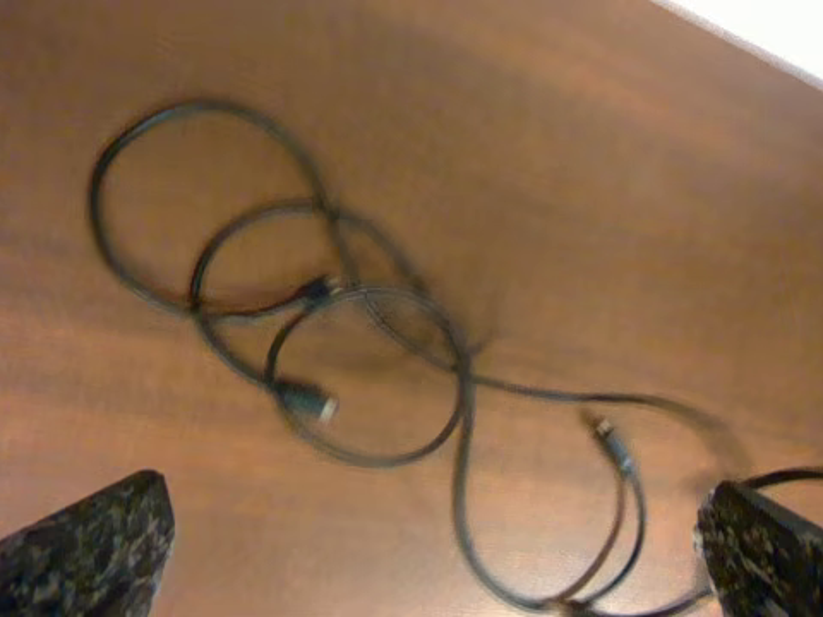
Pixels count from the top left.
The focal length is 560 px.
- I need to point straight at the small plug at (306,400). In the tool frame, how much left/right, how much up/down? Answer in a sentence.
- It's 95 mm left and 144 mm down in the gripper's frame.
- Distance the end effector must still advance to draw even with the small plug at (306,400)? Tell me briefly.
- 233 mm from the fingertips.
